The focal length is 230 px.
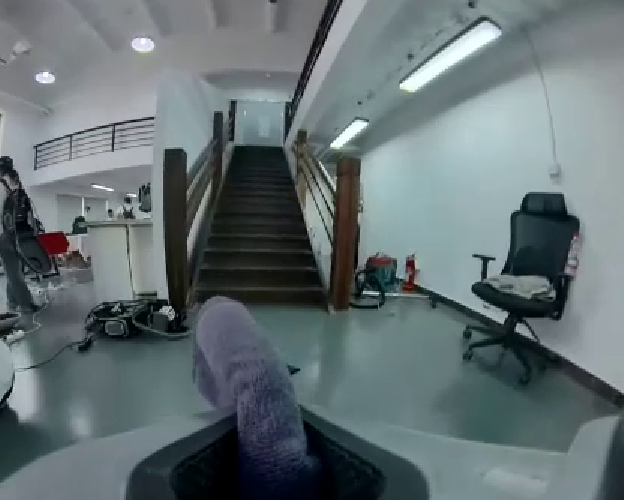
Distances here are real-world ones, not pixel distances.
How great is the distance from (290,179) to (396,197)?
1.832 metres

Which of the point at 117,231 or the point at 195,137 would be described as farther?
the point at 195,137

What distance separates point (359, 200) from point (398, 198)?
1.675m

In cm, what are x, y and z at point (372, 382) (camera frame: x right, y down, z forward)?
(30.6, 61.1, 95.1)

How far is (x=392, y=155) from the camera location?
3.435 m

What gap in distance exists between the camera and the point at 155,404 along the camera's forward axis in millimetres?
624

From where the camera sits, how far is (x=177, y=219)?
5.228ft

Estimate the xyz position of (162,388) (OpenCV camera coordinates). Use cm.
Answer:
(-63.8, 57.9, 72.4)

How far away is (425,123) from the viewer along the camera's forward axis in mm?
2689

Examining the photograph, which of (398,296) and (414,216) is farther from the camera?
(414,216)

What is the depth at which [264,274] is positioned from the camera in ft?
7.007

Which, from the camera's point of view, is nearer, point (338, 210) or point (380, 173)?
point (338, 210)

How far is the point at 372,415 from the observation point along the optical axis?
729mm

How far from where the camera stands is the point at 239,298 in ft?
6.234

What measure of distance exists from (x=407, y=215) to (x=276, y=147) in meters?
3.836

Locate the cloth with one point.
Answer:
(251, 419)

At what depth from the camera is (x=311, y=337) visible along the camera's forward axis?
4.547 feet

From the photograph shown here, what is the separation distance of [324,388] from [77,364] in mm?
1312
